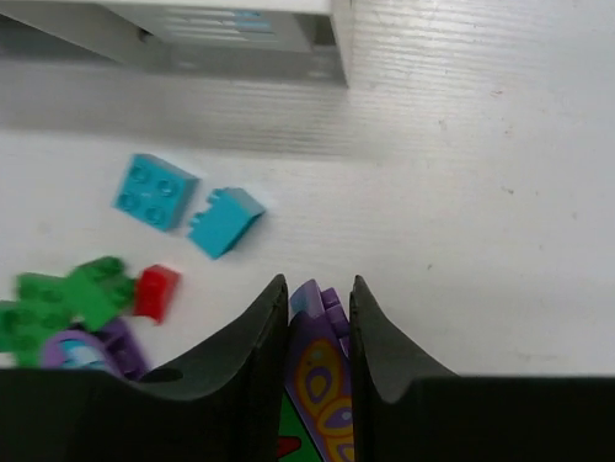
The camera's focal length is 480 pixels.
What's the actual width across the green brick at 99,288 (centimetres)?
approximately 3.4cm
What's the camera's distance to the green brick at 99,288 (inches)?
approximately 9.9in
